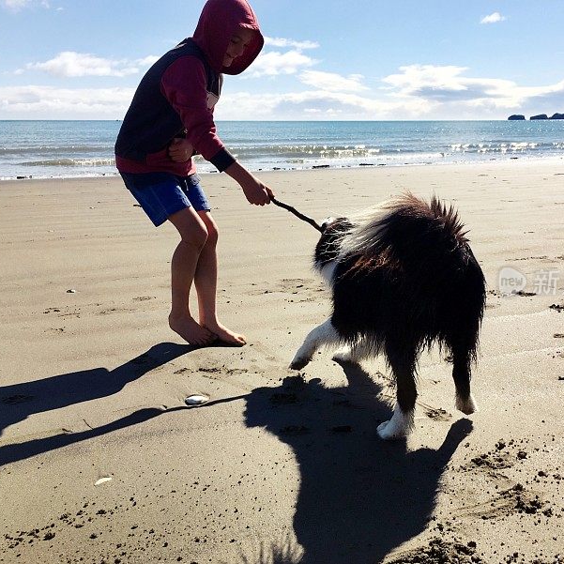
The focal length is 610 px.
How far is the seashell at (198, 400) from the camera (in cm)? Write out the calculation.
Opposite edges: (184, 400), (209, 399)
True size ≈ 12.5 cm
Size in pixels = sqrt((209 - 184)^2 + (400 - 399)^2) = 25 px
Distance = focal length * true size / size in pixels = 610 * 12.5 / 25 = 305.0 cm
